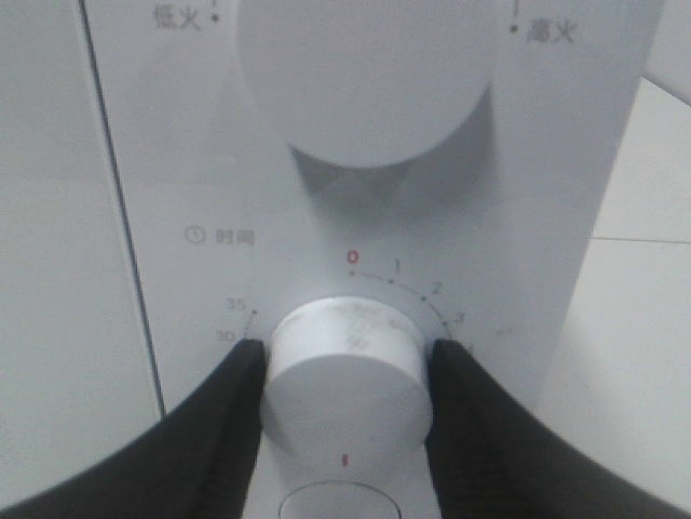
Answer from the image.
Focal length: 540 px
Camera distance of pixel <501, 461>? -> roughly 75 mm
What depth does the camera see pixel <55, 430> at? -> roughly 138 mm
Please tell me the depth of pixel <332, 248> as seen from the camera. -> roughly 107 mm
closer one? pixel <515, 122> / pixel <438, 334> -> pixel <515, 122>
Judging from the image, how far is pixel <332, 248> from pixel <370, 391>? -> roughly 29 mm
